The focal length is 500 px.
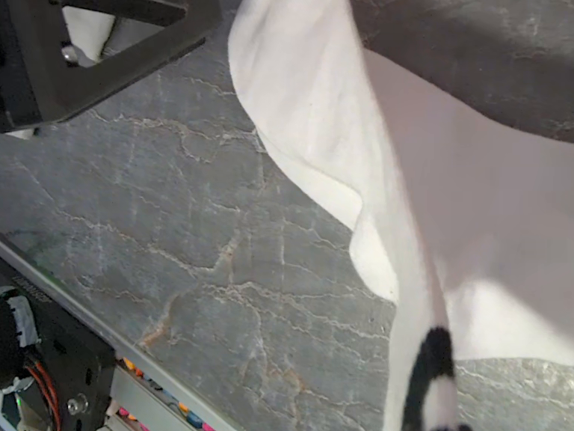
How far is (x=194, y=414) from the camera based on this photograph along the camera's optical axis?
1.087 ft

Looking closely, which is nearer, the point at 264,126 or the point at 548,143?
the point at 548,143

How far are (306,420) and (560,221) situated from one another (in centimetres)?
16.1

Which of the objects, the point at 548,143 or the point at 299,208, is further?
the point at 299,208

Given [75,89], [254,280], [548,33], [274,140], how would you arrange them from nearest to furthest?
[548,33] → [75,89] → [274,140] → [254,280]

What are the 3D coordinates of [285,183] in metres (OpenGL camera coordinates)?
(0.002, 0.016, -0.269)

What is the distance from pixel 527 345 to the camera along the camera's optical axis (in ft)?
0.60

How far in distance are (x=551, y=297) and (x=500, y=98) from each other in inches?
3.02

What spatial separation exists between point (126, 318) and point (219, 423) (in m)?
0.09

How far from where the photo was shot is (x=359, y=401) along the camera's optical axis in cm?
24.6

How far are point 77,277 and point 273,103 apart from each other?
0.23 metres

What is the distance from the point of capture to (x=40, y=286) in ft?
1.41

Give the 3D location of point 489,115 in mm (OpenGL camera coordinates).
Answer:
(83, 38, -192)

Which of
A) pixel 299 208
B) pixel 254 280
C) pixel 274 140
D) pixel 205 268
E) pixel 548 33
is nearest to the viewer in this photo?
pixel 548 33

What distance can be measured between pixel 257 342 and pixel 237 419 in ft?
0.14

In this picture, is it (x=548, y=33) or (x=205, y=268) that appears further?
(x=205, y=268)

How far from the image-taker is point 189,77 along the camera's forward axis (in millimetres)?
312

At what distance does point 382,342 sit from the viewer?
23.5 centimetres

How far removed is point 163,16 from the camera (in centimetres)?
23.6

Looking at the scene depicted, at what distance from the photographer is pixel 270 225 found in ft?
0.91

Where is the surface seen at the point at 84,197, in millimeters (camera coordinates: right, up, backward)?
(-126, 13, -386)

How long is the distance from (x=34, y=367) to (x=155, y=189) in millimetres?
153

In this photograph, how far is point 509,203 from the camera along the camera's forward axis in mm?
186
